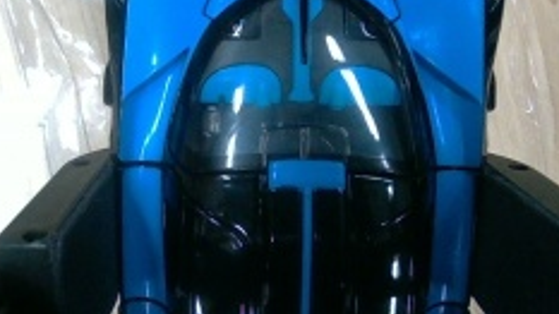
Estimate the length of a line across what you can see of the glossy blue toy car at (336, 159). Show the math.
True size ≈ 5.5 cm
Edges: (118, 159), (481, 159)
Apparent size = 481 - 118 = 363 px
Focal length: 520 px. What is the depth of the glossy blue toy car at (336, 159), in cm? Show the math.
Depth = focal length × true size / apparent size = 520 × 5.5 / 363 = 7.9 cm
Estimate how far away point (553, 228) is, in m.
0.067
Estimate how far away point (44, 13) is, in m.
0.225
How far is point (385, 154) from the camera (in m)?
0.076
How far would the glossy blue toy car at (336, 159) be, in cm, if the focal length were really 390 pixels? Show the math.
Depth = focal length × true size / apparent size = 390 × 5.5 / 363 = 5.9 cm
